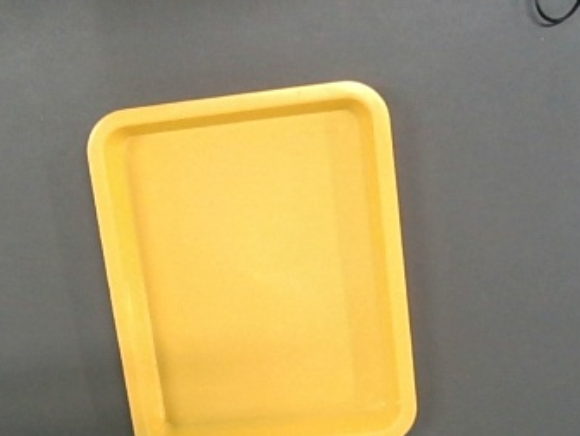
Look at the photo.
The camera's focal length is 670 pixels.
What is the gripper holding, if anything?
Nothing; no gripper is visible

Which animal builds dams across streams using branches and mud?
The beaver

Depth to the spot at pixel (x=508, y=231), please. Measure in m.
The spot at pixel (x=508, y=231) is at a depth of 0.617m.

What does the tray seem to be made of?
Plastic

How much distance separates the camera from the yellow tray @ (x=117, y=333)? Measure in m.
The camera sees the yellow tray @ (x=117, y=333) at a depth of 0.615m.

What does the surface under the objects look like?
A plain dark grey surface

